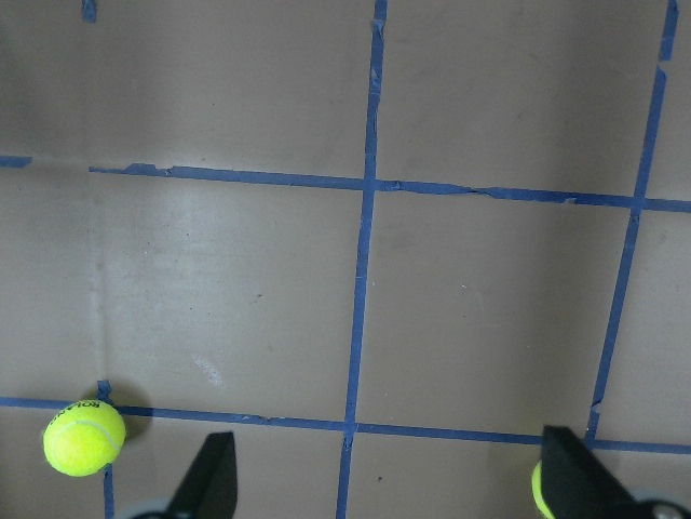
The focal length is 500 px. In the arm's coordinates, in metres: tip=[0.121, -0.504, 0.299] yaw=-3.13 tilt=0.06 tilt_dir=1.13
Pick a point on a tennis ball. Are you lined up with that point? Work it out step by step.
Tennis ball: at (84, 435)
Spot straight below the gripper: (370, 268)
Error right in the picture ≈ -0.257 m
Error up in the picture ≈ -0.139 m
Picture right, in the arm's axes = (cos(yaw), sin(yaw)) = (cos(-3.13), sin(-3.13)) = (-1.000, -0.012)
Picture up, in the arm's axes = (-sin(yaw), cos(yaw)) = (0.012, -1.000)
Move = error right · picture right + error up · picture up = -0.257 · (-1.000, -0.012) + (-0.139) · (0.012, -1.000) = (0.255, 0.142) m
Target = tip + move = (0.121, -0.504) + (0.255, 0.142) = (0.376, -0.362) m
Length of the move = √(0.255² + 0.142²) = 0.292 m
Lined up (within 0.02 m)? 0.292 ≥ 0.02, so no
